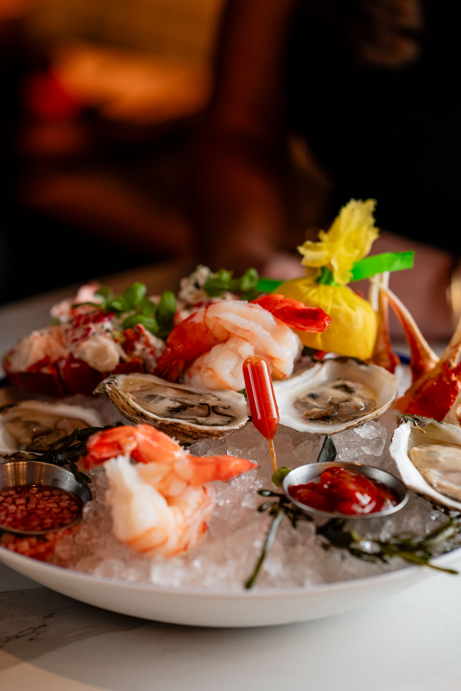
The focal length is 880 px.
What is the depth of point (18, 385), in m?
0.57
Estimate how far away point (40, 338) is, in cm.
55.5
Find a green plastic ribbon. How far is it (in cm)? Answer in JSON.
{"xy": [356, 270], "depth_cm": 54.5}
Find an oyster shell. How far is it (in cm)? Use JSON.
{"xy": [176, 407], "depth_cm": 48.3}
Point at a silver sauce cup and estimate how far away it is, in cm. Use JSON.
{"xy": [357, 467], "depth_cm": 41.4}
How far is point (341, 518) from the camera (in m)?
0.38
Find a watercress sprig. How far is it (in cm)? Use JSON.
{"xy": [140, 308], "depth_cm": 56.6}
